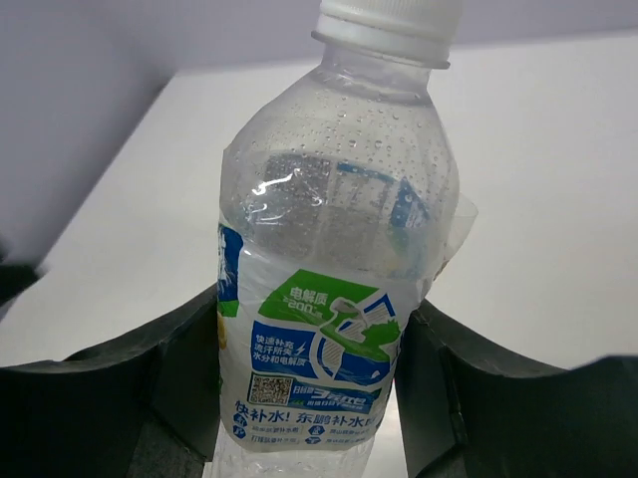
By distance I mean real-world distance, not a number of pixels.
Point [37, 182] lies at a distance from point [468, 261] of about 66.8cm.
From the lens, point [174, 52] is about 75.8cm away.
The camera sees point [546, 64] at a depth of 43.4cm.
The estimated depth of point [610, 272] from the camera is 30.7cm.
